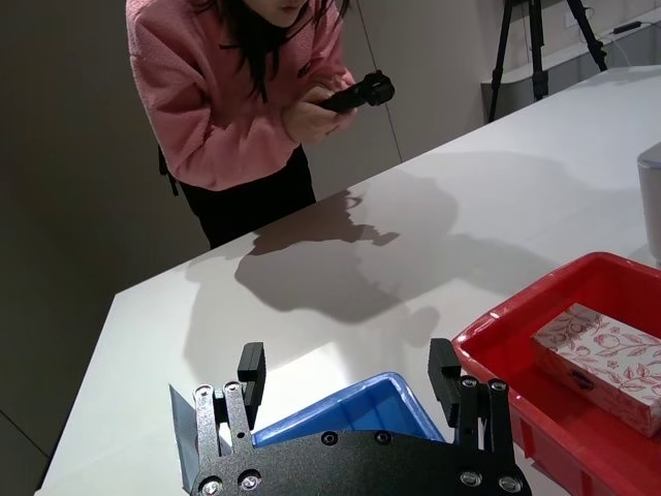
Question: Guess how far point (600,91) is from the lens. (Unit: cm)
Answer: 88.9

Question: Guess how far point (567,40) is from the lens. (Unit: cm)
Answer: 220.2

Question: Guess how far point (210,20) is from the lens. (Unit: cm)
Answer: 67.0

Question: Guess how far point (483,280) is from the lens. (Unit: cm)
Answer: 50.6

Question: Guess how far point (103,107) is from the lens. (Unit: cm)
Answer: 151.9

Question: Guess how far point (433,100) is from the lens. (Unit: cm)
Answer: 213.5

